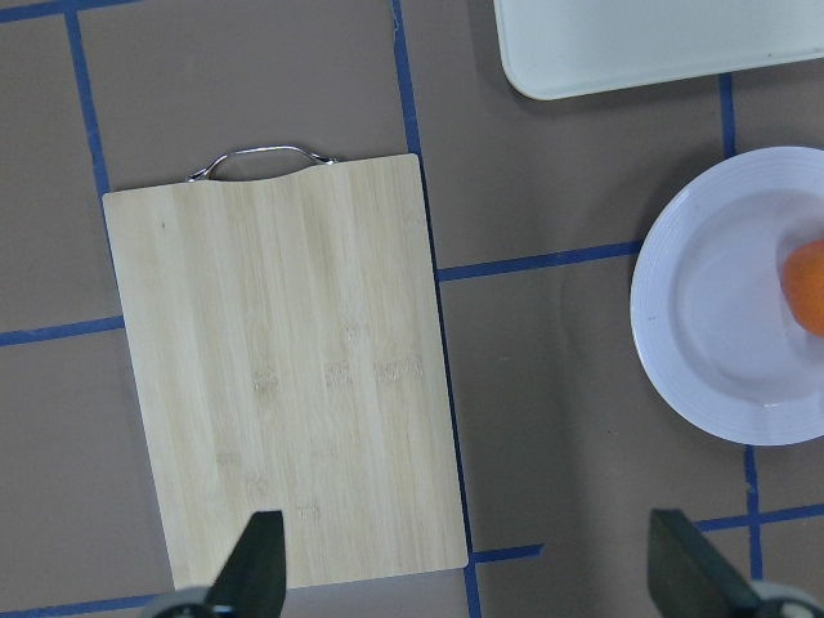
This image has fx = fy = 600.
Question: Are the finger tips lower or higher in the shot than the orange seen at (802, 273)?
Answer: lower

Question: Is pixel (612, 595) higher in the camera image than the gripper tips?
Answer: no

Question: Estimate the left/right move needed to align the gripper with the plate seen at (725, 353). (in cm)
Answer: 22.8 cm right

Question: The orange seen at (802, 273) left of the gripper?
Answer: no

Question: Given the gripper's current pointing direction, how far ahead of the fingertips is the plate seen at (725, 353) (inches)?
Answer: 12.2 in

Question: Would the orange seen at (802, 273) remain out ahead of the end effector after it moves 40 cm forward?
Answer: no

